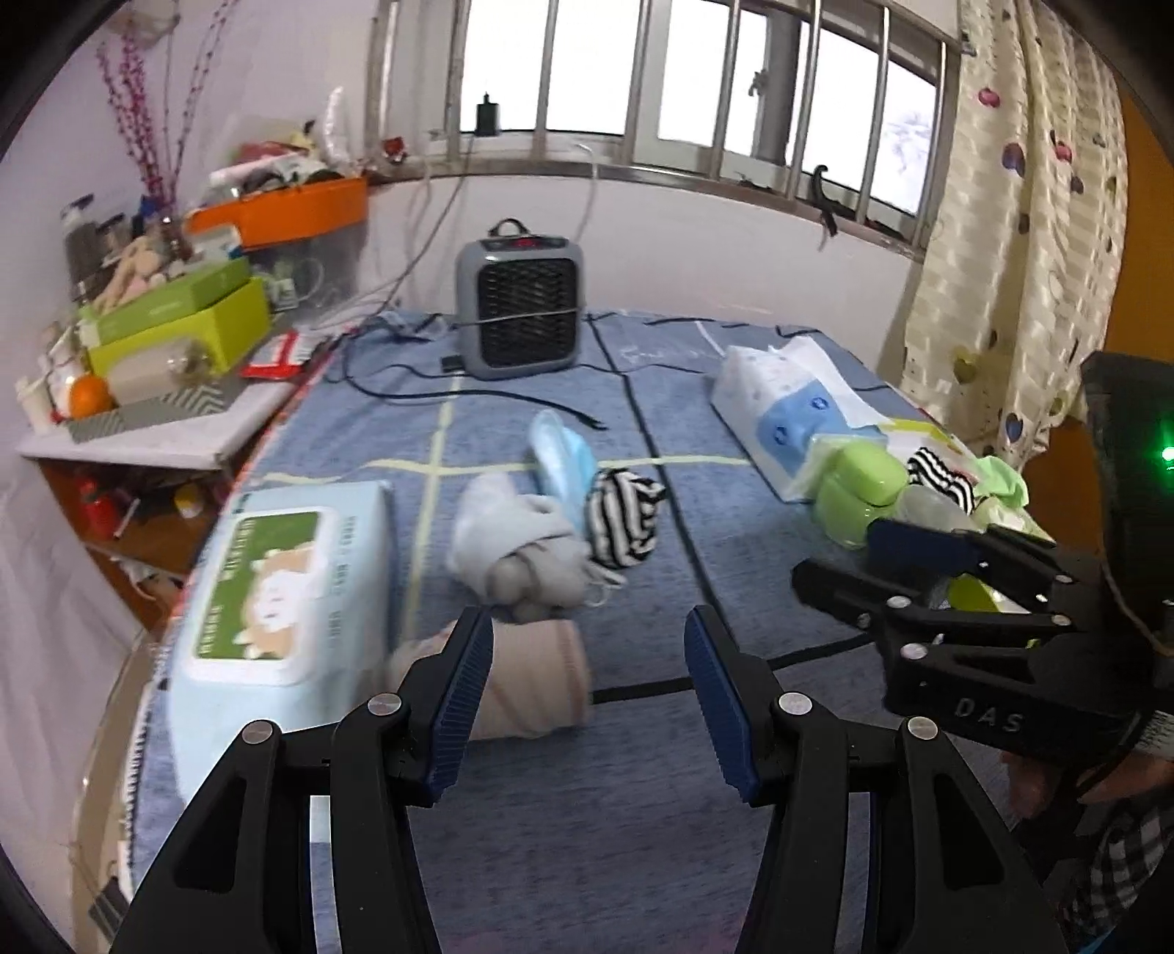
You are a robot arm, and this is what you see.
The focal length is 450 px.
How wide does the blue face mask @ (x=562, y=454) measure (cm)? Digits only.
4
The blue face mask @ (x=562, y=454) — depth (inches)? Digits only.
10
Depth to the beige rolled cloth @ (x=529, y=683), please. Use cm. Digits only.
15
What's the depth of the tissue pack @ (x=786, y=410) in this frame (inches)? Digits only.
12
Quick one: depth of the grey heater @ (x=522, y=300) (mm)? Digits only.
363
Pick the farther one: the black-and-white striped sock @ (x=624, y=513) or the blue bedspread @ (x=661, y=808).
black-and-white striped sock
